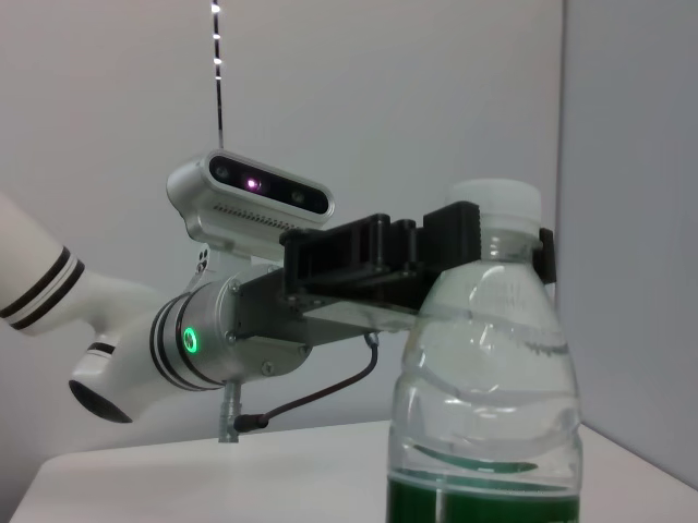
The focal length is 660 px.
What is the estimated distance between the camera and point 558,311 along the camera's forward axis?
2.816ft

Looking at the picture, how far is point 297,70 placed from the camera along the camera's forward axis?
74.9 cm

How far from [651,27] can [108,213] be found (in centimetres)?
59.4

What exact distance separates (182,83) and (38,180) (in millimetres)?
183

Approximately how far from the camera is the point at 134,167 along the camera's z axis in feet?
2.391

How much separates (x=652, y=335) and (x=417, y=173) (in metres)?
0.314

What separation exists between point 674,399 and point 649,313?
0.088 metres

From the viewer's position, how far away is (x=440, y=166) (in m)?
0.799

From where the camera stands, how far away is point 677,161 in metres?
0.629

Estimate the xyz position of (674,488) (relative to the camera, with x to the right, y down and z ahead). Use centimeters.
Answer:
(29.7, 21.1, 62.3)

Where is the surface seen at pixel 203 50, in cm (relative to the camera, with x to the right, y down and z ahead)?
(-16.7, -23.2, 72.4)

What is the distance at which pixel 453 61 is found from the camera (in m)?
0.782

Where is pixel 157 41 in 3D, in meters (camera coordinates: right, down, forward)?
(-0.213, -0.237, 0.712)

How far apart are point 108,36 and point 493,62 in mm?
433

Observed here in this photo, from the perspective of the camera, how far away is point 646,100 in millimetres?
671

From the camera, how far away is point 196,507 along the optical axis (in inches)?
23.28

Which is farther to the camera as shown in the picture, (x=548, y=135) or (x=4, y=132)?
(x=548, y=135)

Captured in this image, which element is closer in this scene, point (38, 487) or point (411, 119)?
point (38, 487)

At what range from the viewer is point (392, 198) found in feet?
2.610

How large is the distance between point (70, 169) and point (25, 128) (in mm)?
59
